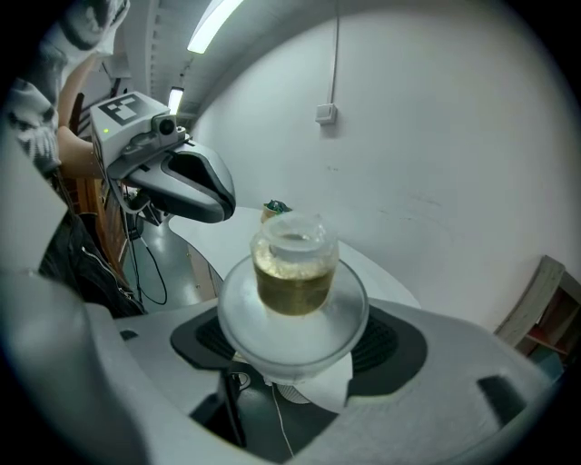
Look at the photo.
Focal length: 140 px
- Report the depth value at the surface at <172, 193>. Answer in centimetres. Round it. Just the number.
= 9
- As seen in the photo, which lies farther from the camera: the surface at <200, 268> or the surface at <331, 309>?
= surface at <200, 268>
- What is the depth value of the surface at <234, 236> (centimetres)? Round it. Just the number.
= 54
- distance from camera to the surface at <375, 327> (centimetres)? Round it. Just the number.
= 7
- which of the surface at <201, 119> and the surface at <367, 113> does the camera see from farther away
= surface at <201, 119>
- How much is the distance from the surface at <172, 193> to the surface at <367, 113> (centimetres)? Round it. Just the number.
= 73
- how far is it the surface at <200, 268> to the surface at <234, 236>
Answer in centimetres. Round it. Just the number.
= 32
- how far between the surface at <375, 327> and the surface at <201, 119>
Answer in centimetres. Round it. Just the number.
= 381
